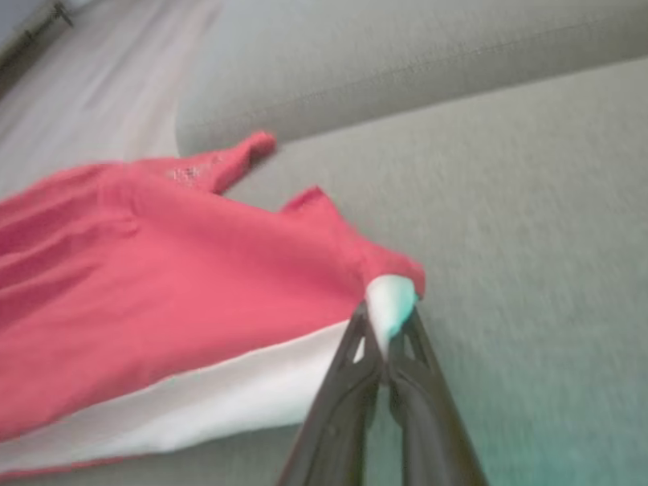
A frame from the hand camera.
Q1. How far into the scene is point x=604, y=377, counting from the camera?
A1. 11.8 centimetres.

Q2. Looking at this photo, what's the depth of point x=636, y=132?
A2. 18.5 centimetres.

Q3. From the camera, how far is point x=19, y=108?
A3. 198.9 centimetres.

